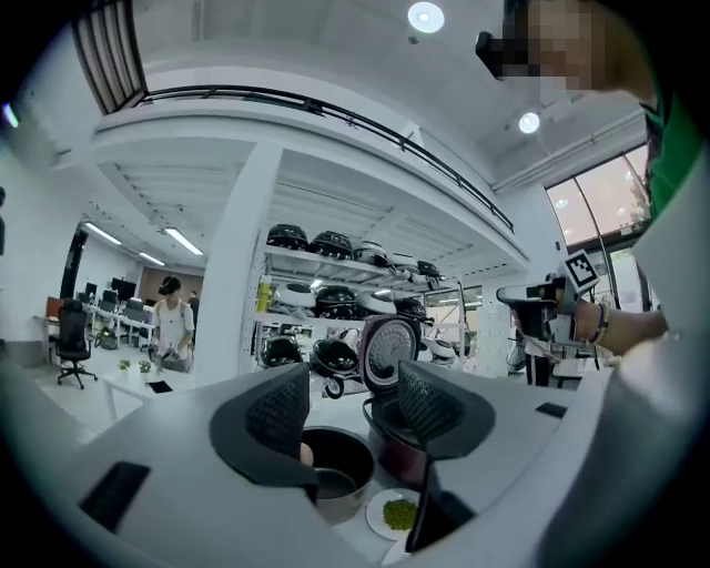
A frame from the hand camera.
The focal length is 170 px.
> Camera distance of point (387, 240) in m? Digits only.
3.05
> Depth of point (347, 315) from the viewer in m? Digits only.
1.14
> point (352, 226) or point (215, 171) nearer to camera
point (215, 171)
> What's the depth to point (297, 266) in m? Digits only.
1.43
